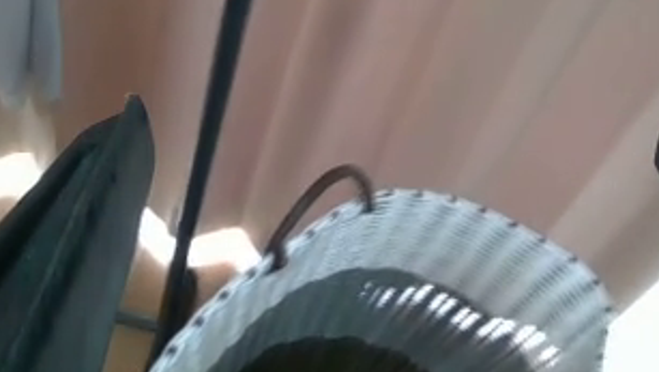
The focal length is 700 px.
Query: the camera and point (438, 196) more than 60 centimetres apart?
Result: yes
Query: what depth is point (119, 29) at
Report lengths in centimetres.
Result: 92.4 centimetres
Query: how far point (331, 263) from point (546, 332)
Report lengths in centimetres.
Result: 26.8 centimetres
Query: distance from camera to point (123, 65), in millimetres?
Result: 971 millimetres
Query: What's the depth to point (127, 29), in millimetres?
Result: 924 millimetres
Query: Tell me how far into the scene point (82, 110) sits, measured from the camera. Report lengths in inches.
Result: 40.8 inches
